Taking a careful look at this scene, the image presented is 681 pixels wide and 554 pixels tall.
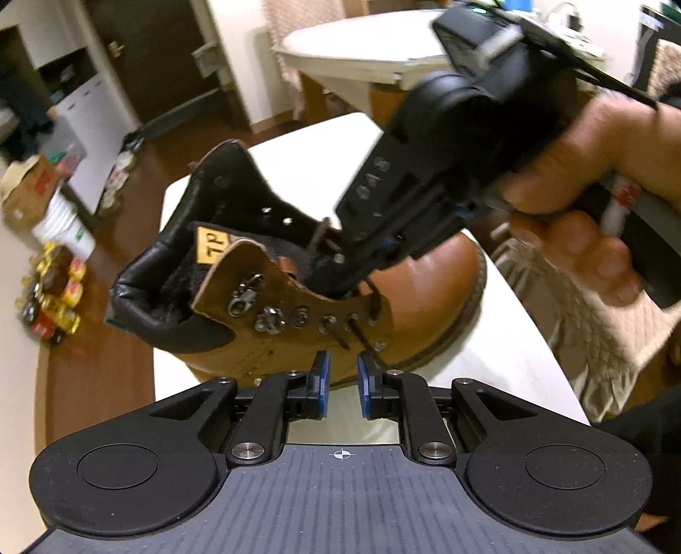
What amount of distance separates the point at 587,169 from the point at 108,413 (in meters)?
1.561

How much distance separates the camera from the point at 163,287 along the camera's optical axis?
7.35 inches

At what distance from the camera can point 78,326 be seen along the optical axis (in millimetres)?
1317

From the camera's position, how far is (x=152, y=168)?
2.101m

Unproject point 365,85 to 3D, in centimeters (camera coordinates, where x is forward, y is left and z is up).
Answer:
(61.9, -5.4, 43.2)

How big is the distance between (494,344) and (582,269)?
0.190m

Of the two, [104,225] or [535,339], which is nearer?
[535,339]

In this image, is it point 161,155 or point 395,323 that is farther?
point 161,155

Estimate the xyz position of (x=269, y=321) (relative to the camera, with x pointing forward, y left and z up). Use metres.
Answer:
(0.154, 0.035, -0.021)

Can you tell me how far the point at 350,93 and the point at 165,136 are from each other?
2.575 meters

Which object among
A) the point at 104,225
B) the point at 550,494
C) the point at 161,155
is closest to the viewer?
the point at 550,494

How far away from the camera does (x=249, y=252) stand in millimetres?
134

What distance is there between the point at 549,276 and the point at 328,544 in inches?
30.91

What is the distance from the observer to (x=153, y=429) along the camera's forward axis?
61 millimetres

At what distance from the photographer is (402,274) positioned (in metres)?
0.254

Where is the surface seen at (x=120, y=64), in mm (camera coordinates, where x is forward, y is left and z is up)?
(2122, 2286, 2224)

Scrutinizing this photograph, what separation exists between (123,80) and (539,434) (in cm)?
388.2

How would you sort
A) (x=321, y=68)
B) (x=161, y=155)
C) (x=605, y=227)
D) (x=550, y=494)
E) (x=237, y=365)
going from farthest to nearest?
(x=161, y=155), (x=321, y=68), (x=237, y=365), (x=605, y=227), (x=550, y=494)

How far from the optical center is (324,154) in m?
0.505

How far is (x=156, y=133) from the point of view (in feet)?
8.514

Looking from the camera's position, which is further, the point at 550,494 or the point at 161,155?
the point at 161,155

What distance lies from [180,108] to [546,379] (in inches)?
150.70

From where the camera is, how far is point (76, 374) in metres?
1.140
